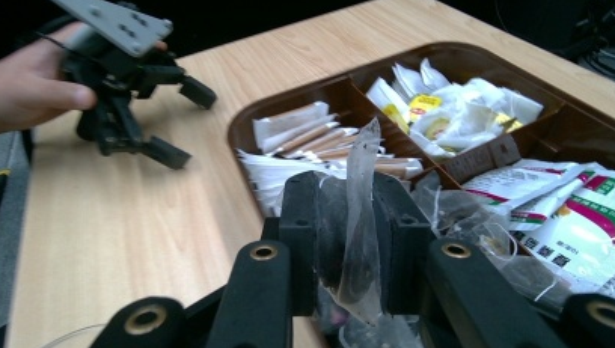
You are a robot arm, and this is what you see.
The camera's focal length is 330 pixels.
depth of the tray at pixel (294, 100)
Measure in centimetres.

Around 29.1cm.

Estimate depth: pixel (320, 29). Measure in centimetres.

I'd say 49.8cm.

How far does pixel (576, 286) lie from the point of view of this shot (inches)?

The camera is 6.7in from pixel (576, 286).

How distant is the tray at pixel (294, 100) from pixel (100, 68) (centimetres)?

They're about 17.3cm apart.

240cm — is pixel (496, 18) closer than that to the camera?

yep

